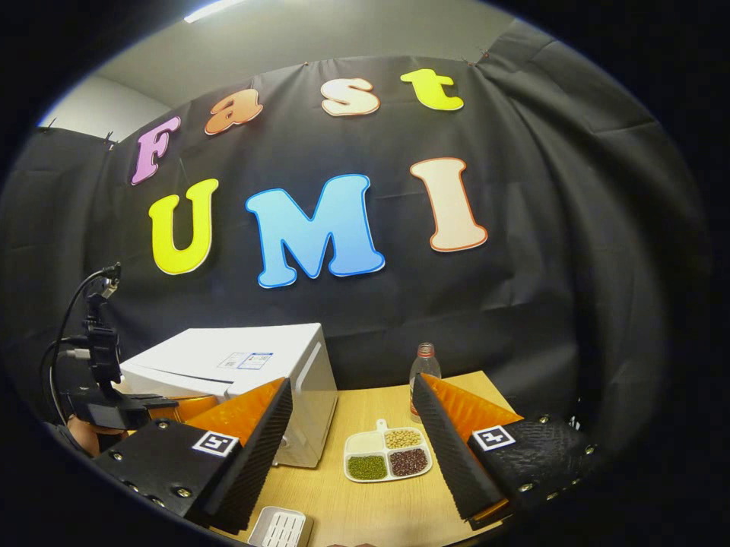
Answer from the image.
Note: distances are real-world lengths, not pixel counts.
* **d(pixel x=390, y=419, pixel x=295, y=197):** 65.4 centimetres
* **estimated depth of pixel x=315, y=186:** 59.6 centimetres
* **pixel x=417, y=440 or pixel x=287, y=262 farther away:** pixel x=287, y=262
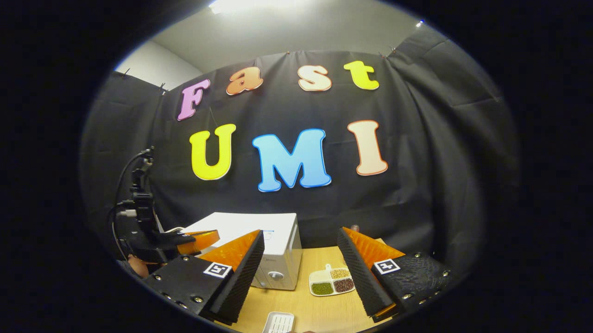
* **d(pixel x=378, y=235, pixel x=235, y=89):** 118.7 centimetres
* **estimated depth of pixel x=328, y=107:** 65.7 centimetres
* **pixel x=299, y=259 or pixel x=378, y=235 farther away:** pixel x=378, y=235
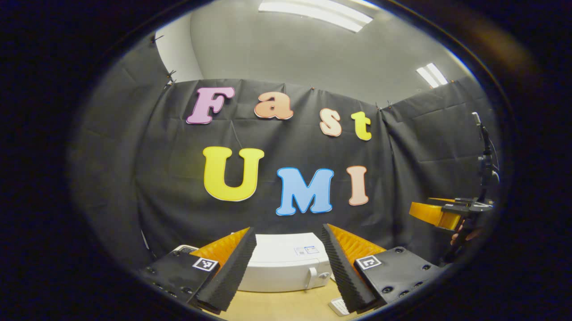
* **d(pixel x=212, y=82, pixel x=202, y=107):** 31.0 centimetres
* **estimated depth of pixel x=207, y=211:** 63.4 centimetres
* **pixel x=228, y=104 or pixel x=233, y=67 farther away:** pixel x=233, y=67
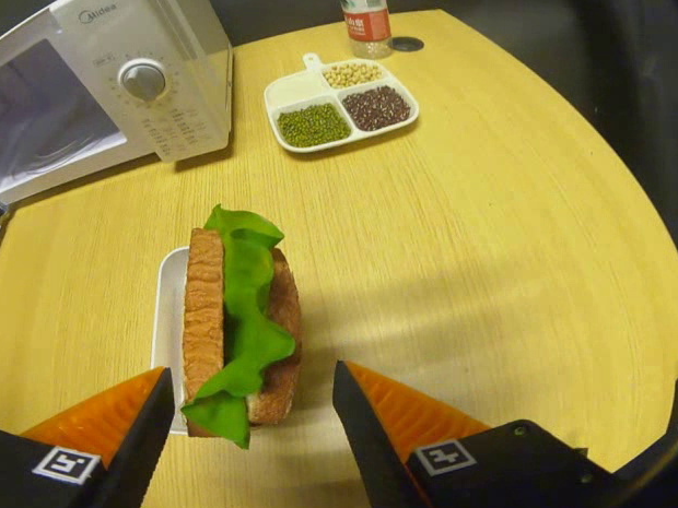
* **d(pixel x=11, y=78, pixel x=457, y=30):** 62.7 centimetres
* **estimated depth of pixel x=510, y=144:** 30.2 centimetres
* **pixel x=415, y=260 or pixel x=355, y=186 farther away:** pixel x=355, y=186
